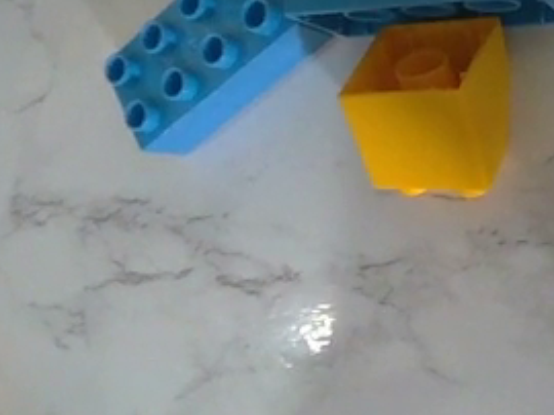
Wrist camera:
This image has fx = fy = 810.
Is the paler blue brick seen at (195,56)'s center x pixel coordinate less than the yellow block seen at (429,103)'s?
Yes.
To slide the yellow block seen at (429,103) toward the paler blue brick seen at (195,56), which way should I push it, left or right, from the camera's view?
Left.
